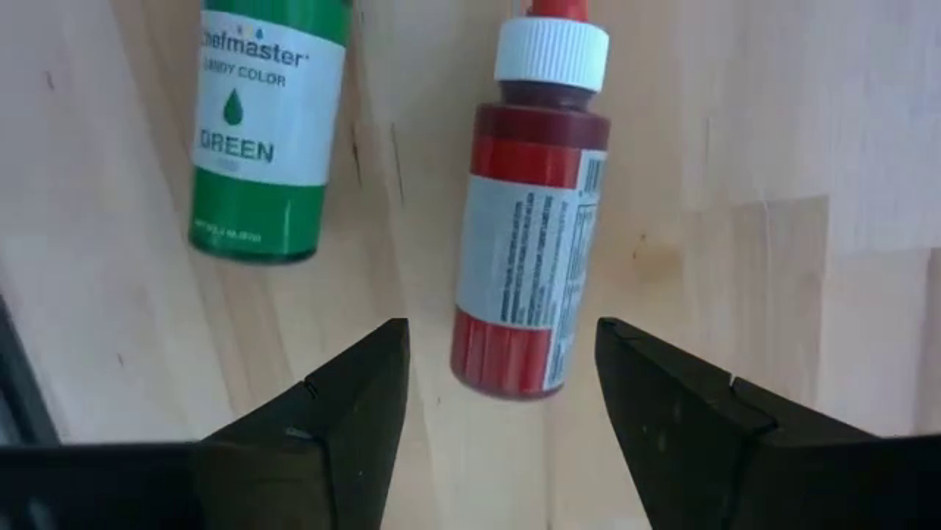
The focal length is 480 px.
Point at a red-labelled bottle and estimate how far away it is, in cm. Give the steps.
Pixel: (540, 137)
Opposite edges: (469, 189), (597, 205)
Apparent size = √((597 - 469)² + (205 - 189)²) = 129 px
True size ≈ 3.2 cm
Depth = focal length × true size / apparent size = 480 × 3.2 / 129 = 11.9 cm
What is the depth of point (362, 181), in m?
0.149
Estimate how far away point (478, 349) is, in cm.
12.7
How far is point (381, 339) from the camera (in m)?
0.092
